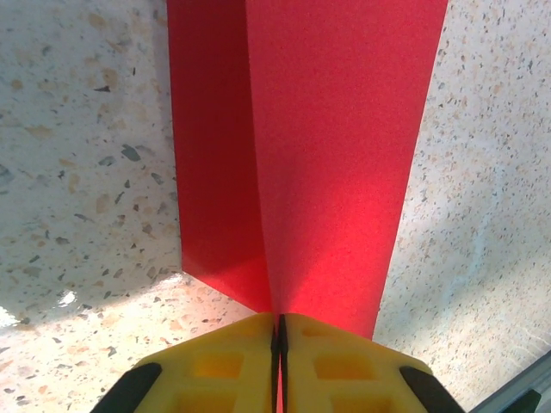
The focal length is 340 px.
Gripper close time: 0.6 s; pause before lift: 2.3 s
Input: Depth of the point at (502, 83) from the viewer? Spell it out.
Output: Sixteen centimetres
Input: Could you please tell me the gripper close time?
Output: The gripper close time is 0.6 s.
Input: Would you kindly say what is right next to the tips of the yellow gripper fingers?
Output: The folded red paper is right at the tips of the yellow gripper fingers.
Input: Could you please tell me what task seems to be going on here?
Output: The gripper seems to be handling or folding a sheet of red paper.
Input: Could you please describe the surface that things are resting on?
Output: It is a pale, speckled surface that looks like terrazzo.
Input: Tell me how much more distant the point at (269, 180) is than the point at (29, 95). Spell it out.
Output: Two centimetres
